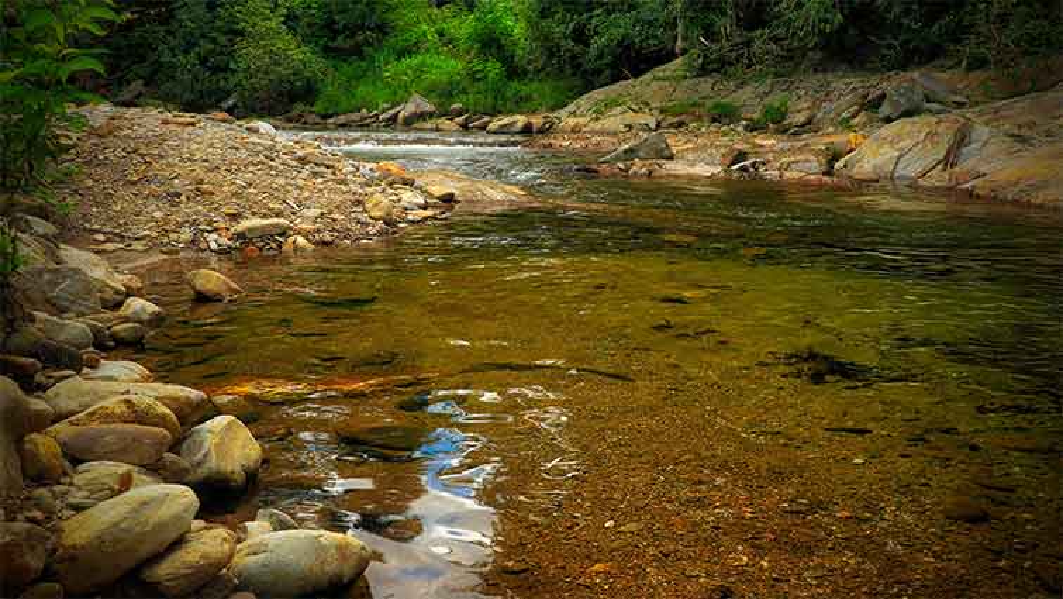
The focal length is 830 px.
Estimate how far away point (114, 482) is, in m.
2.58
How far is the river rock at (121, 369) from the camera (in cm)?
378.3
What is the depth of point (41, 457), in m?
2.54
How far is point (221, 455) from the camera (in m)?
2.94
